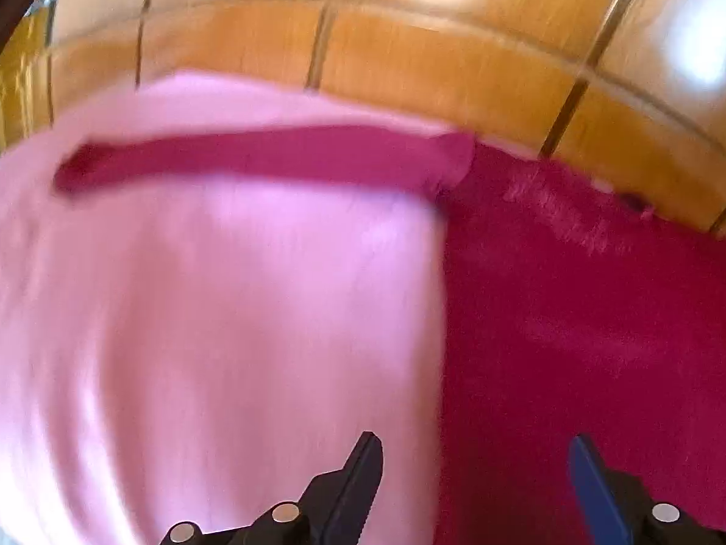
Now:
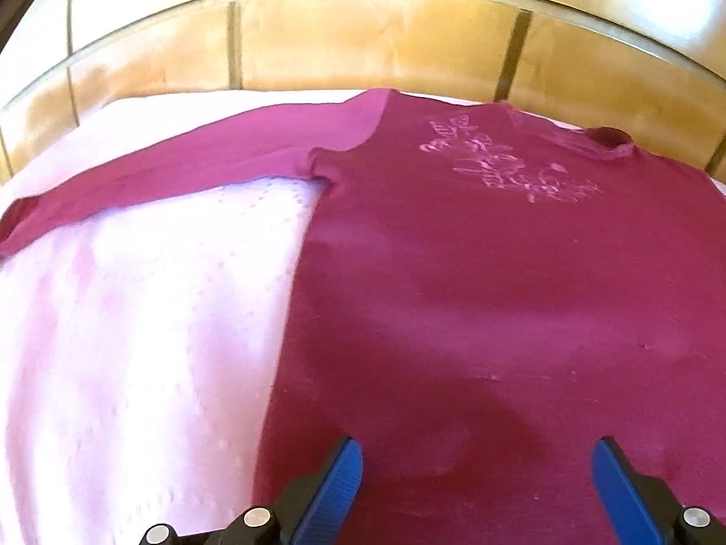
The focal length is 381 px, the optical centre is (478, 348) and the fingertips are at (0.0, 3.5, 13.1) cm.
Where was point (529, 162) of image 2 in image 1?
[583, 217]
